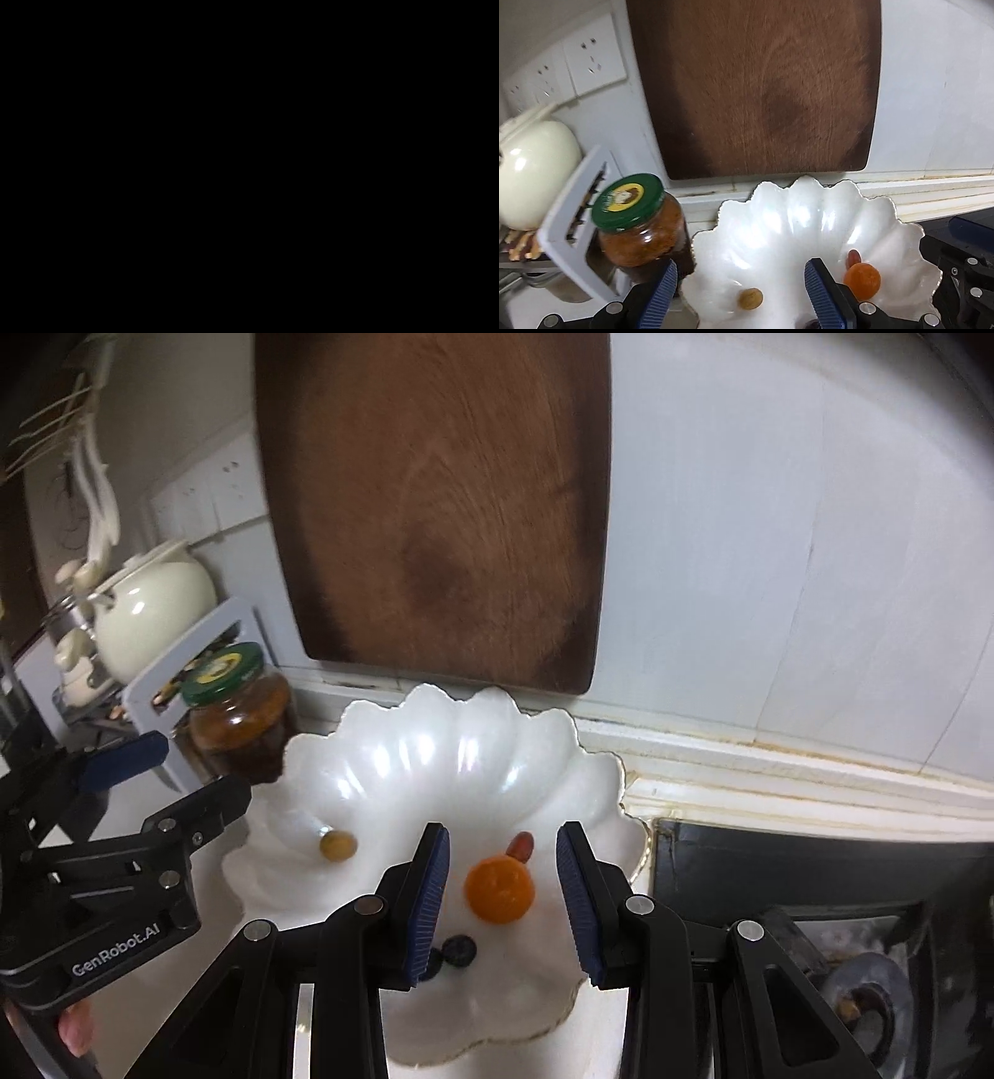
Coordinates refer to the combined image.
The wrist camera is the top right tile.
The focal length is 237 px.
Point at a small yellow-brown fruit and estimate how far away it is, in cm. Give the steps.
Position in the image: (751, 298)
Opposite edges: (738, 299), (763, 299)
Size in the image = 763 - 738 = 25 px
Actual size ≈ 2.7 cm
Depth = focal length × actual size / size in the image = 237 × 2.7 / 25 = 25.6 cm
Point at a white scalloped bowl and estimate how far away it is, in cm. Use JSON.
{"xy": [802, 184], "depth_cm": 32.8}
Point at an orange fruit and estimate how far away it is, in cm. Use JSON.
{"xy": [861, 279], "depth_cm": 22.8}
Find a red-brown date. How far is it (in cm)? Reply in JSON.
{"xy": [854, 258], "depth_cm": 27.1}
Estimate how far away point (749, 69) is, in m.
0.22
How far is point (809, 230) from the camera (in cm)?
32.6
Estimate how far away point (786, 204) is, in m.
0.33
